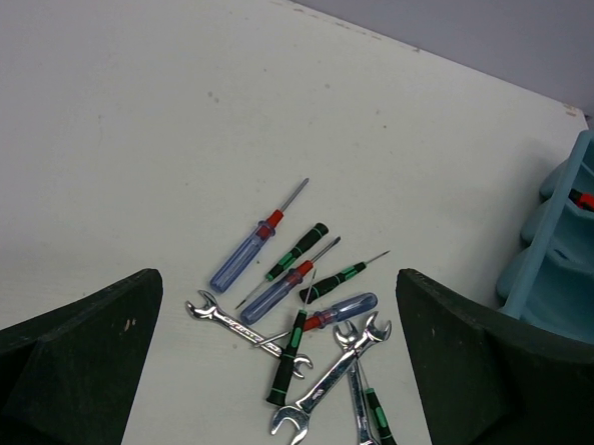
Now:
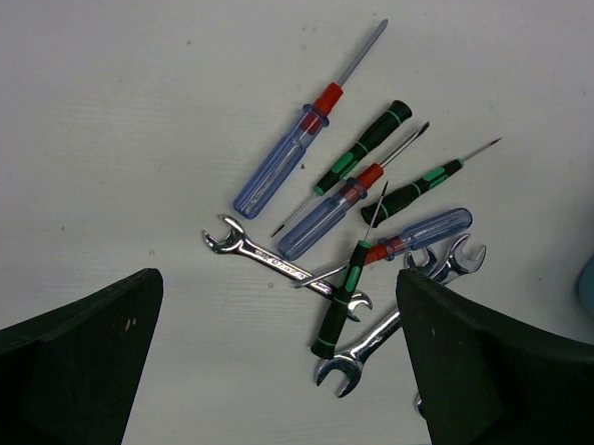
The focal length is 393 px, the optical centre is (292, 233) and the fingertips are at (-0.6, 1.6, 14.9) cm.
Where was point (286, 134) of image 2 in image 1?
[247, 238]
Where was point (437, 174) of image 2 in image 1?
[350, 270]
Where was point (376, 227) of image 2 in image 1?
[310, 304]
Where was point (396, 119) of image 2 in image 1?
[319, 233]
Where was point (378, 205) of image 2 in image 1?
[310, 287]
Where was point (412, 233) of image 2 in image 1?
[337, 309]
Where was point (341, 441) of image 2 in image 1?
out of view
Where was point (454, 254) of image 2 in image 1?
[368, 327]
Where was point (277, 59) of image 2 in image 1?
[241, 196]
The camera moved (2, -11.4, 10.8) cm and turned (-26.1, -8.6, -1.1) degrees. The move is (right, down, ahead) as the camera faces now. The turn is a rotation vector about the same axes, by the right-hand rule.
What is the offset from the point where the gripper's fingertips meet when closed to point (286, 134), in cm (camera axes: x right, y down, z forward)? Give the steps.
Match in image 1: (247, 238)
Lens distortion: small
Without the rotation = (247, 238) rotated by (26.1, 8.6, 1.1) degrees = (307, 46)
Parallax in y = 46 − 134 = -88 px
Pixels from centre = 46 − 233 = -187 px
Depth = (focal length × move down − pixels from centre × move ahead) / parallax = (393 × (-11.4) − (-187) × 10.8) / (-88) = (-4480.2 − (-2019.6)) / (-88) = -2460.6 / (-88) = 28.0 cm
Right of the camera = (x − centre x) × depth / focal length = (286 − 292) × 28.0 / 393 = -0.4 cm
Down from the camera = (y − centre y) × depth / focal length = (134 − 233) × 28.0 / 393 = -7.1 cm
Offset = (right, down, depth) − fingertips = (-0.4, -7.1, 28.0) − (-0.6, 1.6, 14.9) = (0.2, -8.7, 13.1) cm
Between the fingers? no
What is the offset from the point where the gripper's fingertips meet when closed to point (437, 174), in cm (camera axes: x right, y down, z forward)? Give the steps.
Match in image 1: (350, 270)
Lens distortion: small
Without the rotation = (350, 270) rotated by (26.1, 8.6, 1.1) degrees = (420, 84)
Parallax in y = 84 − 174 = -90 px
Pixels from centre = 84 − 233 = -149 px
Depth = (focal length × move down − pixels from centre × move ahead) / parallax = (393 × (-11.4) − (-149) × 10.8) / (-90) = (-4480.2 − (-1609.2)) / (-90) = -2871 / (-90) = 31.9 cm
Right of the camera = (x − centre x) × depth / focal length = (437 − 292) × 31.9 / 393 = 11.8 cm
Down from the camera = (y − centre y) × depth / focal length = (174 − 233) × 31.9 / 393 = -4.8 cm
Offset = (right, down, depth) − fingertips = (11.8, -4.8, 31.9) − (-0.6, 1.6, 14.9) = (12.4, -6.4, 17.0) cm
Between the fingers? no
